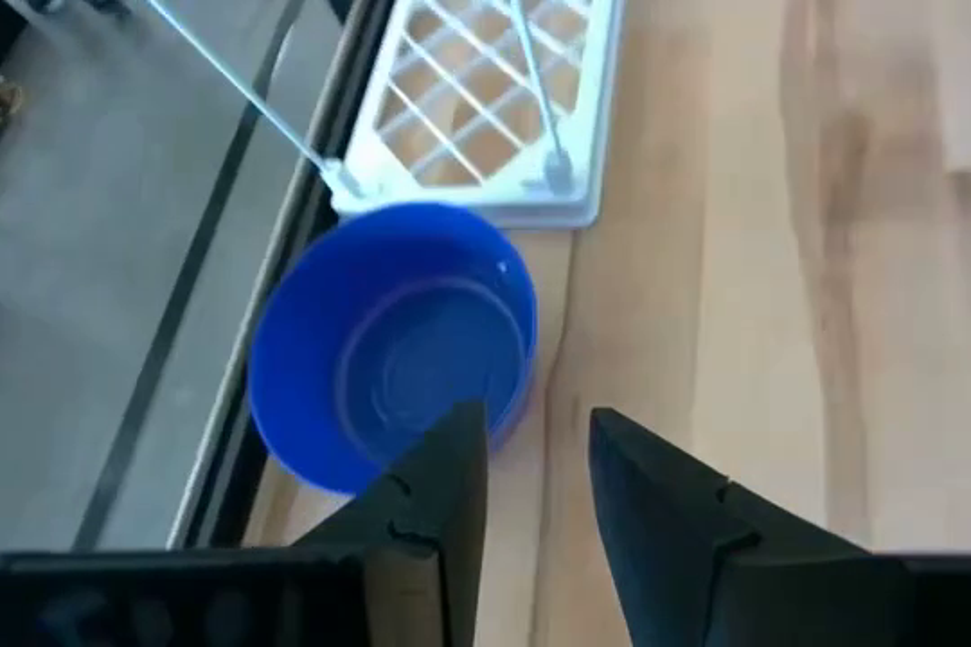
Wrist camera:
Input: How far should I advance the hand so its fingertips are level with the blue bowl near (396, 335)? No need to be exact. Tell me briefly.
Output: Roughly 16 cm.
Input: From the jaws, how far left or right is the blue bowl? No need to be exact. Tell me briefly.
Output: 5 cm left, approximately.
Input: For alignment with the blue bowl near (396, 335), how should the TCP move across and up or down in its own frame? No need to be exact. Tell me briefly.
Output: The gripper should go 5 cm left and 4 cm down.
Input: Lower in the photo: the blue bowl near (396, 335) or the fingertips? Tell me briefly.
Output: The fingertips are lower in the photo.
